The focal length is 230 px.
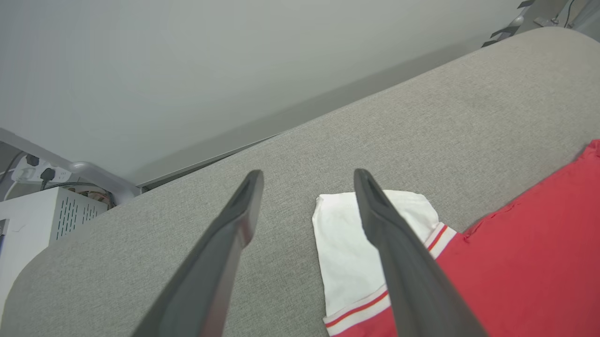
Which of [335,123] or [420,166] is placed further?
[335,123]

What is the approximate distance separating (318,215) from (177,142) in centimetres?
41.5

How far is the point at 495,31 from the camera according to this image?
0.611 m

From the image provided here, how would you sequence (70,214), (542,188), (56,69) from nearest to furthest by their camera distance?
(542,188) → (56,69) → (70,214)

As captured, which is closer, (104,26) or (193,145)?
(104,26)

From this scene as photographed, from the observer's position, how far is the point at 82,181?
2.084 ft

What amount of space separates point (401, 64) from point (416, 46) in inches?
2.07

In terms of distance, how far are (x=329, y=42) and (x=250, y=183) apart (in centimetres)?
42.8

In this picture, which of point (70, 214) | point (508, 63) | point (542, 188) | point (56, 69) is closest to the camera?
point (542, 188)

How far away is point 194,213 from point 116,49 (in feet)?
0.853

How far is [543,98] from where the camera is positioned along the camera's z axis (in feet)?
1.107

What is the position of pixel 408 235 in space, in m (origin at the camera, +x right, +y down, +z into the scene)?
(0.034, 0.023, 0.071)

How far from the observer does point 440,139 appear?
1.012ft

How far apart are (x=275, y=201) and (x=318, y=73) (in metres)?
0.336

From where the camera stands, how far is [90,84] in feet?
1.114

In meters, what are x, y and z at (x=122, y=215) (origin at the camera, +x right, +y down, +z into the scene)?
(-0.234, 0.072, 0.294)

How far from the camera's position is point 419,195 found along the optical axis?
0.871 ft

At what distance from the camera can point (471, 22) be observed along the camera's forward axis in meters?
0.539

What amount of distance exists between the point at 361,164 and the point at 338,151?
36 mm

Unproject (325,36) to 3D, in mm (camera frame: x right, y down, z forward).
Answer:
(49, -235, 425)

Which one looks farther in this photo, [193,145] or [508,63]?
[193,145]

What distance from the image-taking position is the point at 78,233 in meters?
0.290

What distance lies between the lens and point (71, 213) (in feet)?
1.803
